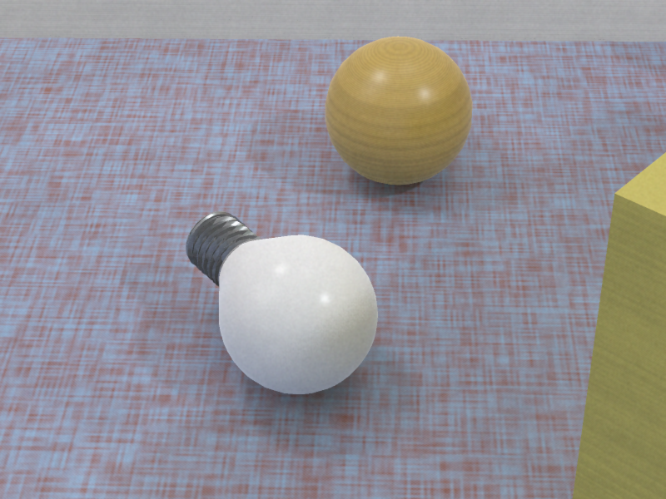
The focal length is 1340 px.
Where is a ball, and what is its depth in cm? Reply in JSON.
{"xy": [399, 111], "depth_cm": 57.2}
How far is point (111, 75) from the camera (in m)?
0.700
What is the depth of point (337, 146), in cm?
59.7
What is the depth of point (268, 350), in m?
0.475
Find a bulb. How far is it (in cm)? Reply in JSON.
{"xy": [286, 303], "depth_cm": 47.2}
